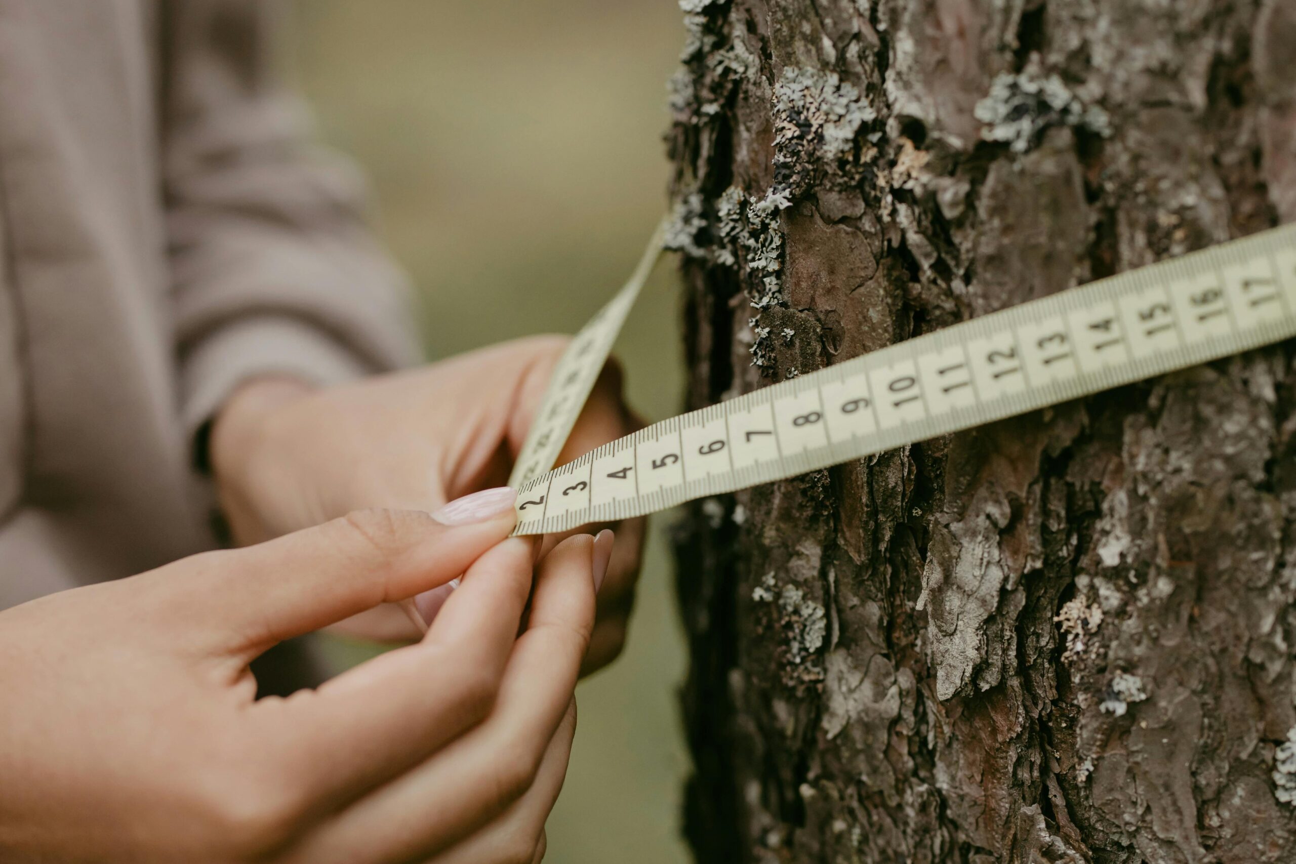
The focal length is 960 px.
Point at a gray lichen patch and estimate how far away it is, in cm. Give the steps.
Position in the image: (1035, 110)
Edges: (976, 108), (1105, 112)
Apparent span = √((1105 - 976)² + (112 - 108)²) = 129 px
Real span ≈ 2.6 cm
Distance = focal length × real span / apparent span = 960 × 2.6 / 129 = 19.3 cm
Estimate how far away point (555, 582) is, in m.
0.231
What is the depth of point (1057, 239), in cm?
19.8
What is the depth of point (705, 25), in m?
0.250
